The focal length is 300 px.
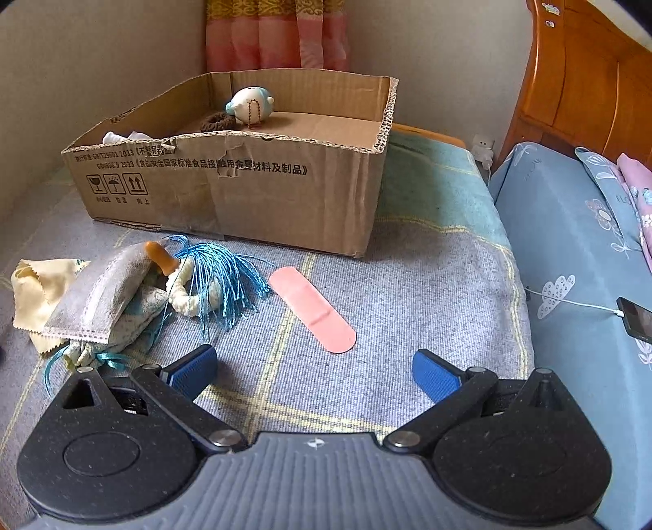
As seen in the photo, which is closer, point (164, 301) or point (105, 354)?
point (105, 354)

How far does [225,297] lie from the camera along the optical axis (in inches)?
6.50

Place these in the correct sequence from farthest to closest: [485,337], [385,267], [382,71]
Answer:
[382,71] → [385,267] → [485,337]

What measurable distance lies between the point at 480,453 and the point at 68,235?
32.4 cm

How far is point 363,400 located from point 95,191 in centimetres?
25.0

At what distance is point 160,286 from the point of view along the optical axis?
175mm

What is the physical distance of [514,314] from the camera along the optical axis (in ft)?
0.560

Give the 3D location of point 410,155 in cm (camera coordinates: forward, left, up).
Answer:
(29.9, -10.3, 13.4)

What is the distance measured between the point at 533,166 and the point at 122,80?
3.250 ft

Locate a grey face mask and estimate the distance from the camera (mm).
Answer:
(102, 297), 135 mm

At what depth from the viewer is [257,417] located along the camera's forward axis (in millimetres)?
133

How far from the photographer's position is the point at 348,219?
0.167 meters

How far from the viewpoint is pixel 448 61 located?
0.770 meters

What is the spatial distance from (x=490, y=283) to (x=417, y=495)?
0.583 feet

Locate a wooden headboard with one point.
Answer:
[587,82]

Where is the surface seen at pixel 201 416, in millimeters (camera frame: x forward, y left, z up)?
(63, 27, -32)

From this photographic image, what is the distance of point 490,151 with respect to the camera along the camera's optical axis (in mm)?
945

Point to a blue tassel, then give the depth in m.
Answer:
[224,281], 0.170 m

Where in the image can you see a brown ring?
(214,122)

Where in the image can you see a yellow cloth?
(34,285)

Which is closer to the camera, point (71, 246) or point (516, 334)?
point (516, 334)

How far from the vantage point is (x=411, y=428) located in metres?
0.059

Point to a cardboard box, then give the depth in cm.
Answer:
[261,191], 16.6 cm
